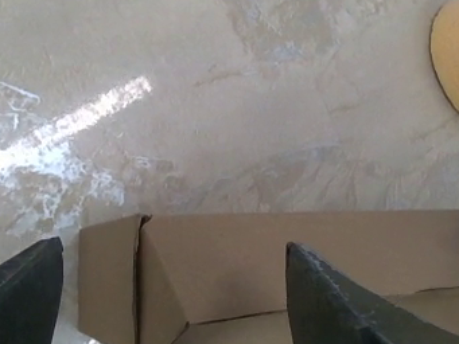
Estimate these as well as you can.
> How far are the tips of the gripper jaws from the box seen at [179, 286]? Report lengths in m.
0.017
